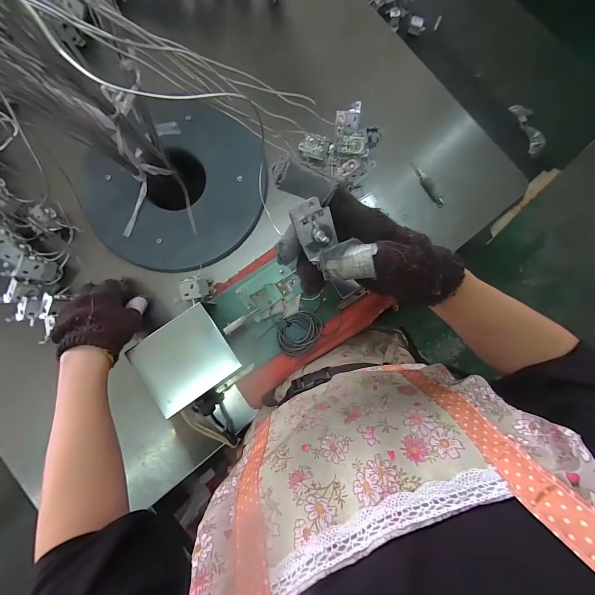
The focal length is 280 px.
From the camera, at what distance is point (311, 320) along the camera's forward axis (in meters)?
0.467

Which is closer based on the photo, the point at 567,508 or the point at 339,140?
the point at 567,508

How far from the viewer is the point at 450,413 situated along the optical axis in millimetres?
226

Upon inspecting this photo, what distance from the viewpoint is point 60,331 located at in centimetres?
36.3

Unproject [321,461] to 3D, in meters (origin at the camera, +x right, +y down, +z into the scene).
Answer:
(0.019, 0.134, 0.230)

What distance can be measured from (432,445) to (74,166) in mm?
648

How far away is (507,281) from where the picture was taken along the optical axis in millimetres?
1542

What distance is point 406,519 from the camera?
181 mm

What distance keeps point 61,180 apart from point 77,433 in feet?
1.408

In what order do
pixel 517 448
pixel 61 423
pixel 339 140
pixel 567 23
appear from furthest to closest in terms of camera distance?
pixel 567 23, pixel 339 140, pixel 61 423, pixel 517 448

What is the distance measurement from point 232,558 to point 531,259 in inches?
67.68

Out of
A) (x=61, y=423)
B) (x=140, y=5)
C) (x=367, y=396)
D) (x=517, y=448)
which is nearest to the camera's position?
(x=517, y=448)

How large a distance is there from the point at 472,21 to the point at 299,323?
0.978 meters

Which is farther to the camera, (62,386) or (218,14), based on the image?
(218,14)

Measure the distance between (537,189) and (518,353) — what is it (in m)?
0.717

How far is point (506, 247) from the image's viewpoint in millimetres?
1527

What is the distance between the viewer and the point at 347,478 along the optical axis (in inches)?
8.47

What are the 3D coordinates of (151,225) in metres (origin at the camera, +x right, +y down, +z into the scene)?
(-0.251, -0.124, 0.487)

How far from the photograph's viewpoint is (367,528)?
0.182 meters

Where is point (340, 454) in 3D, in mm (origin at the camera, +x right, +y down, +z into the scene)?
(35, 128, 231)

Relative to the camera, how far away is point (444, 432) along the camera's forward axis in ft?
0.690

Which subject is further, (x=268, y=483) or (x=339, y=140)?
(x=339, y=140)

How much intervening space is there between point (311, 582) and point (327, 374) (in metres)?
0.231
